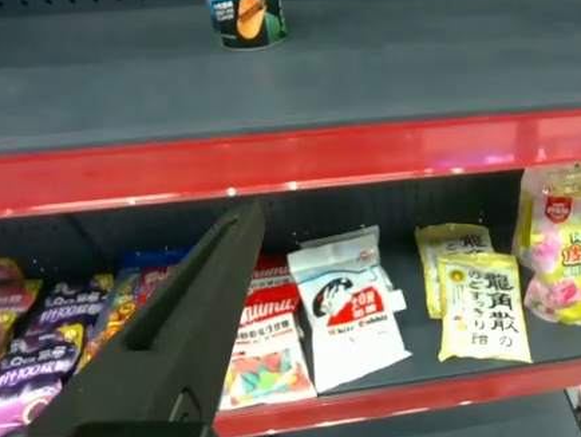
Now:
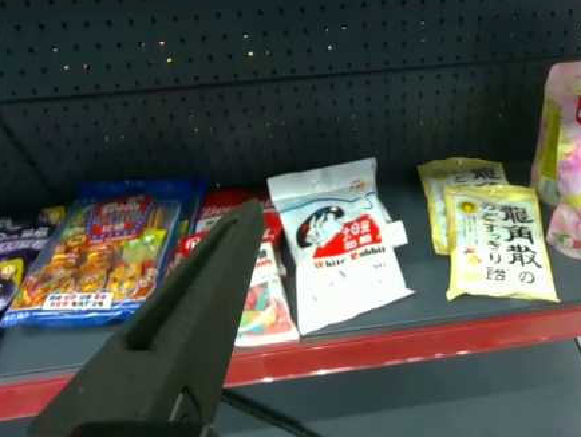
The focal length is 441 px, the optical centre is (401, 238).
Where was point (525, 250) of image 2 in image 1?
[505, 316]
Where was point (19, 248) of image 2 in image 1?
[77, 313]
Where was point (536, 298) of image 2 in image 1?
[513, 359]
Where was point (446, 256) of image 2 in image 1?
[439, 321]
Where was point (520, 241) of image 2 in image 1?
[500, 308]
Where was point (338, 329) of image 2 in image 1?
[349, 386]
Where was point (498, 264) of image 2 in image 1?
[482, 330]
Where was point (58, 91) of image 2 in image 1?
hidden
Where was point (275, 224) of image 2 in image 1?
[294, 294]
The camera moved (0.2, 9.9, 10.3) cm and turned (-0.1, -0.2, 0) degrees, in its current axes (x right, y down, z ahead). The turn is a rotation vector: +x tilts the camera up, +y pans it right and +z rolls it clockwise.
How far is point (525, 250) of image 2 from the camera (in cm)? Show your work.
In image 1: (505, 316)
Lens distortion: small
Corrected for the turn = (505, 316) rotated by (0.1, 0.2, 0) degrees = (507, 315)
Disparity in y = 315 - 250 = 65 px
Pixels from centre = 315 - 238 = 77 px
Depth = (focal length * move down - pixels from centre * move ahead) / disparity = (441 * 9.9 - 77 * 10.3) / 65 = (4365.9 - 793.1) / 65 = 3572.8 / 65 = 55.0 cm
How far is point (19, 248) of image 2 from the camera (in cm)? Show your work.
In image 1: (77, 313)
Lens distortion: small
Corrected for the turn = (77, 313) rotated by (0.1, 0.2, 0) degrees = (79, 312)
Disparity in y = 312 - 248 = 64 px
Pixels from centre = 312 - 238 = 74 px
Depth = (focal length * move down - pixels from centre * move ahead) / disparity = (441 * 9.9 - 74 * 10.3) / 64 = (4365.9 - 762.2) / 64 = 3603.7 / 64 = 56.3 cm
